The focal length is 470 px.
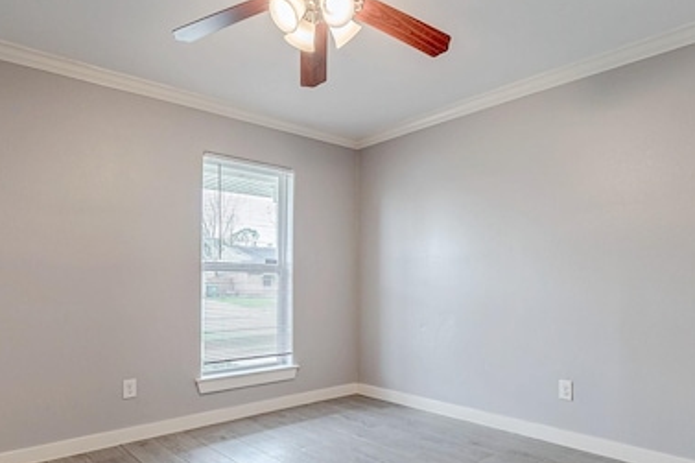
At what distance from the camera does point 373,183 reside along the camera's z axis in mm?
4355

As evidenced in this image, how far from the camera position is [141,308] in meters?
3.18

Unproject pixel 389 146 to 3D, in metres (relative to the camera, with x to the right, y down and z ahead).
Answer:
(0.38, -0.72, 4.23)

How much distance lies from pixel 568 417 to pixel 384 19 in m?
2.51

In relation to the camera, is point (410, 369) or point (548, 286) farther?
point (410, 369)

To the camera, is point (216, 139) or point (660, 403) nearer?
point (660, 403)

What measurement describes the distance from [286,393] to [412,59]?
8.76 feet

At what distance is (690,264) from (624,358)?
632 millimetres

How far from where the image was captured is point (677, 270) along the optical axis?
247 centimetres

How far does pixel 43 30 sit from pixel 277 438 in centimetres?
268

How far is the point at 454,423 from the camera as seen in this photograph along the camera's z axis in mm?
3306

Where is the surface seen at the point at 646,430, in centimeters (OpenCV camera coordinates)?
(169, 113, 249)

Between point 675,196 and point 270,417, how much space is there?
3035 millimetres

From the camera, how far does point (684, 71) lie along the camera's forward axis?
256 cm

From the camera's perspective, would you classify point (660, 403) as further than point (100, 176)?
No

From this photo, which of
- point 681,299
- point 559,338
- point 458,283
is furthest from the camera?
point 458,283

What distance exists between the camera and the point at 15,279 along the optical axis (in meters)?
2.75

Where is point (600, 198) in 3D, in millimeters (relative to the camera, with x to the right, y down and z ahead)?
(1535, -188, 2830)

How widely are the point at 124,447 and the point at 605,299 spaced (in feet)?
10.2

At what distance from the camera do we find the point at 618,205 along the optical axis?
2.75 meters

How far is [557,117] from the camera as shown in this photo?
3.07 m

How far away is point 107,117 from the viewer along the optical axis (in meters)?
3.16

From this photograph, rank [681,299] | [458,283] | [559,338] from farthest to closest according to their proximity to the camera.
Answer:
[458,283] > [559,338] > [681,299]
